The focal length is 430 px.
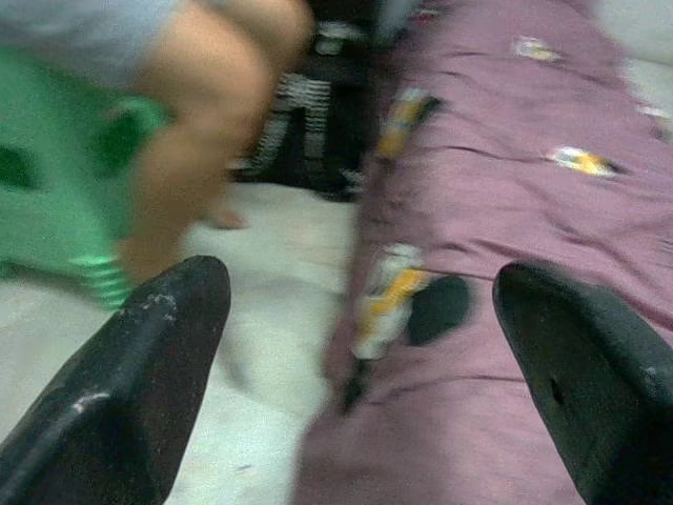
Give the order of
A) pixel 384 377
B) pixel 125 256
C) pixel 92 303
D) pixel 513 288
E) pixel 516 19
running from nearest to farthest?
pixel 513 288 → pixel 384 377 → pixel 125 256 → pixel 92 303 → pixel 516 19

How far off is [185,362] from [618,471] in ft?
0.23

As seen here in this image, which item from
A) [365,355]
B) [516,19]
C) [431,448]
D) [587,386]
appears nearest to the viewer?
[587,386]

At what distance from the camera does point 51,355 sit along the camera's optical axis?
0.81 metres

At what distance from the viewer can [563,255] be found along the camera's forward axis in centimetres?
50.3

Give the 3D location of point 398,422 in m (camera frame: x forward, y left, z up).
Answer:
(0.393, -0.053, -0.156)

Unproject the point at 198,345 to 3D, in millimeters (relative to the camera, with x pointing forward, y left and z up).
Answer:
(80, 27, -17)

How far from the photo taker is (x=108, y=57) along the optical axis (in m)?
0.50

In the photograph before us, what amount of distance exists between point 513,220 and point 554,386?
1.633ft

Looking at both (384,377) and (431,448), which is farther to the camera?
(384,377)

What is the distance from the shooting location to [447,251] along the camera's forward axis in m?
0.49

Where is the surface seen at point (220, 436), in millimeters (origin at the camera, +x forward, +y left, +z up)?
(748, 209, -321)

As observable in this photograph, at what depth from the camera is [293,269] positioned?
98.4 cm

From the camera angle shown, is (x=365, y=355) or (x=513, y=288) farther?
(x=365, y=355)

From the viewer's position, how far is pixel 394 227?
2.015ft

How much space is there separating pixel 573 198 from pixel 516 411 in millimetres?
378

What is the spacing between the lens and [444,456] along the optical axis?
33.4 centimetres

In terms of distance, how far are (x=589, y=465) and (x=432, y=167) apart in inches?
23.18

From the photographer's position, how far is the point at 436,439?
1.146ft

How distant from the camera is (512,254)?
0.49 meters

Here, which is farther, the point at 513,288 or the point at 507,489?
the point at 507,489

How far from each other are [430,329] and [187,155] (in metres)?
0.38

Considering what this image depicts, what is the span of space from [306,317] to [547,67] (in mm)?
759
